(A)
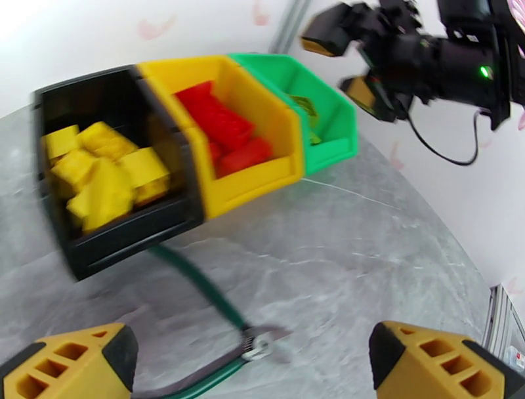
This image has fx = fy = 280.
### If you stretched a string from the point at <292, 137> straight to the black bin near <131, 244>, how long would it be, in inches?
~7.2 in

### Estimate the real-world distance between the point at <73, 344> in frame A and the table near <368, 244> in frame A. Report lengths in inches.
~12.2 in

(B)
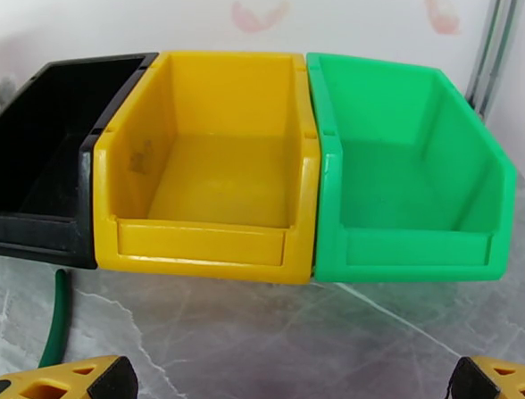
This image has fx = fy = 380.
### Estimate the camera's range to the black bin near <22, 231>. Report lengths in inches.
~7.8 in

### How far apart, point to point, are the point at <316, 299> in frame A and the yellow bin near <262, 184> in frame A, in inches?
~4.7 in

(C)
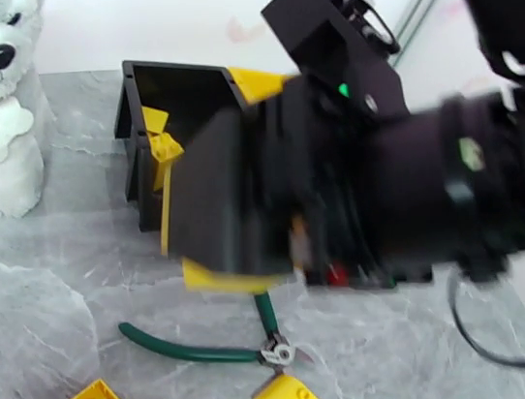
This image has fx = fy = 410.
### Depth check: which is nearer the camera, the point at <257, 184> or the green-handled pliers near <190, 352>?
the point at <257, 184>

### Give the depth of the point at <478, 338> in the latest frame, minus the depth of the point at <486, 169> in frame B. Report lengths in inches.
7.7 in

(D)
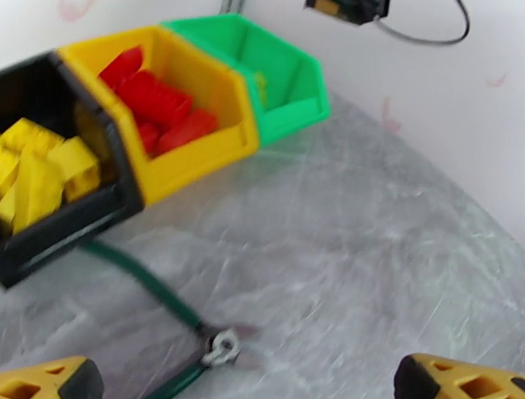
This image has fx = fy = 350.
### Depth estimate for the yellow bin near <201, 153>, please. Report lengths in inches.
~10.6 in

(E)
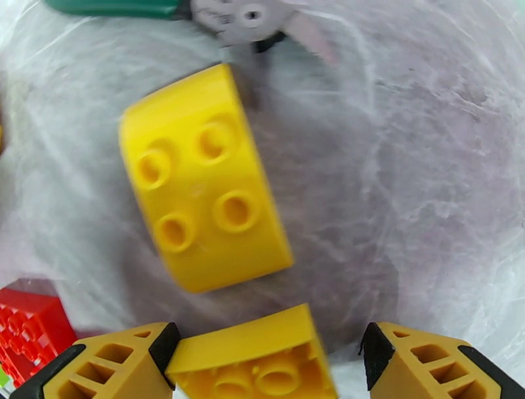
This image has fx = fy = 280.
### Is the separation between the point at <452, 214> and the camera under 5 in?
yes

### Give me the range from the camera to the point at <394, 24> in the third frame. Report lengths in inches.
~26.5 in

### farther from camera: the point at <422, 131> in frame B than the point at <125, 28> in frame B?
no

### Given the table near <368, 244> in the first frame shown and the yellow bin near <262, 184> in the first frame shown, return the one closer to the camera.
the yellow bin

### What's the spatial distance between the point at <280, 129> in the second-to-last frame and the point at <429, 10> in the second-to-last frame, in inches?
~12.5 in

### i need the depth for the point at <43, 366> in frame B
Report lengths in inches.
~6.5 in

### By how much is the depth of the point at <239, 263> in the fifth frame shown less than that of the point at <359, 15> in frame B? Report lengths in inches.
12.7 in

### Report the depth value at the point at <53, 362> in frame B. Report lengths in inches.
~6.7 in

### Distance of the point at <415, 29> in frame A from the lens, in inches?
~8.0 in

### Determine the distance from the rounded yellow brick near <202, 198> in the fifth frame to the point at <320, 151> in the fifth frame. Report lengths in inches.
~1.5 in

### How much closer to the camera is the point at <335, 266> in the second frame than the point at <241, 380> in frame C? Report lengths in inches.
3.8 in

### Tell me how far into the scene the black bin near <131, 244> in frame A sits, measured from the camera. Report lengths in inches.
~7.3 in

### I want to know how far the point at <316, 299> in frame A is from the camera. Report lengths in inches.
~9.6 in

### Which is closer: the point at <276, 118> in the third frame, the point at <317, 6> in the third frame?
the point at <276, 118> in the third frame

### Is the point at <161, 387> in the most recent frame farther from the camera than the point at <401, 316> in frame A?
no

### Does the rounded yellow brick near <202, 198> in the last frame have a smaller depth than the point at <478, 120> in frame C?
yes

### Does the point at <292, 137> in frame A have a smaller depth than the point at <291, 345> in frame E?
no

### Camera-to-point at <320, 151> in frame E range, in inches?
~3.2 in

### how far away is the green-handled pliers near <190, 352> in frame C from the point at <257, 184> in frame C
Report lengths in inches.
~7.4 in

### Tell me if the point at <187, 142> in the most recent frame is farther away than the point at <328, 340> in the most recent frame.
no

